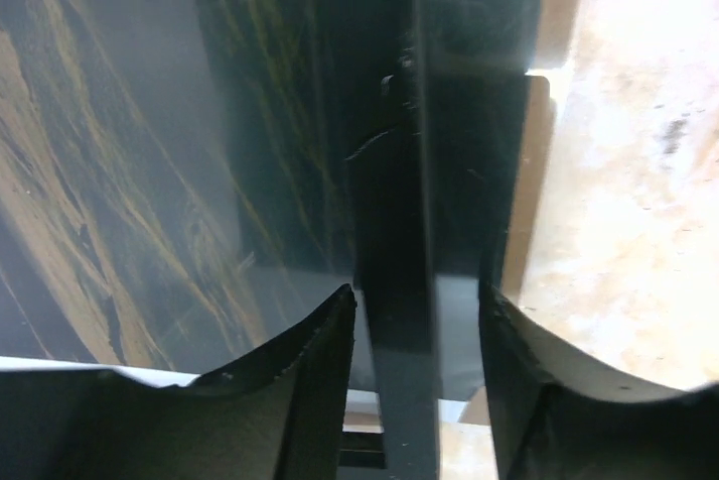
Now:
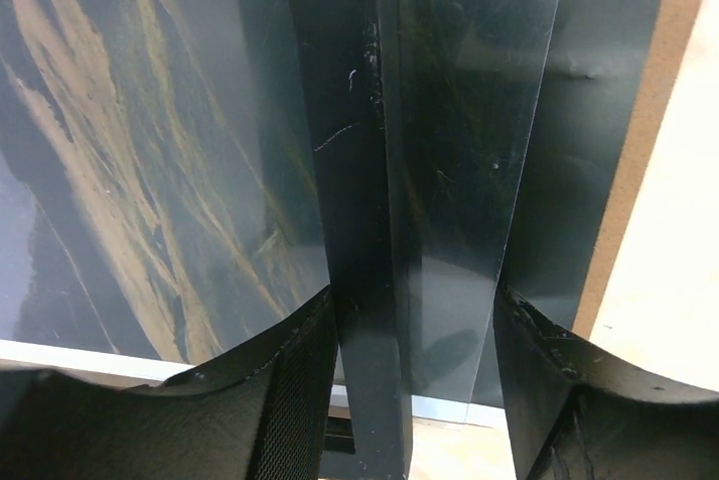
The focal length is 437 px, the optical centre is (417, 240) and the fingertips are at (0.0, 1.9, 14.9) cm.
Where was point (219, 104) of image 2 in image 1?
[134, 101]
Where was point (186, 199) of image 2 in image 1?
[110, 197]
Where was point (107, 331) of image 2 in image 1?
[38, 334]
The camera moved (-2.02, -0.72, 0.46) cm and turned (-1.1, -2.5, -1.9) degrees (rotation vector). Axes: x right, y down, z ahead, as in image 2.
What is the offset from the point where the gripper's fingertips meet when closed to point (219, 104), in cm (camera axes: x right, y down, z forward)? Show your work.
In image 1: (134, 101)
Lens distortion: small
Corrected for the turn = (134, 101) rotated by (1.1, 2.5, 1.9) degrees = (163, 87)
Parallax in x = 163 - 219 = -56 px
Pixels from centre = 163 - 417 = -254 px
Depth = (focal length * move right - pixels from centre * move ahead) / parallax = (437 * (-2.02) - (-254) * 0.46) / (-56) = (-882.74 - (-116.84)) / (-56) = -765.9 / (-56) = 13.7 cm
Right of the camera = (x - centre x) * depth / focal length = (219 - 417) * 13.7 / 437 = -6.2 cm
Down from the camera = (y - centre y) * depth / focal length = (104 - 240) * 13.7 / 437 = -4.3 cm
From the fingertips = (right, down, depth) - fingertips = (-6.2, -4.3, 13.7) - (0.0, 1.9, 14.9) = (-6.2, -6.2, -1.2) cm
Between the fingers? no
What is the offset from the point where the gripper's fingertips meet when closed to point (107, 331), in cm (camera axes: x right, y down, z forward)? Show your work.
In image 1: (38, 334)
Lens distortion: small
Corrected for the turn = (38, 334) rotated by (1.1, 2.5, 1.9) degrees = (69, 310)
Parallax in x = 69 - 107 = -38 px
Pixels from centre = 69 - 417 = -348 px
Depth = (focal length * move right - pixels from centre * move ahead) / parallax = (437 * (-2.02) - (-348) * 0.46) / (-38) = (-882.74 - (-160.08)) / (-38) = -722.66 / (-38) = 19.0 cm
Right of the camera ~ -13.7 cm
Down from the camera ~ 4.0 cm
From the fingertips = (right, down, depth) - fingertips = (-13.7, 4.0, 19.0) - (0.0, 1.9, 14.9) = (-13.7, 2.1, 4.1) cm
Between the fingers? no
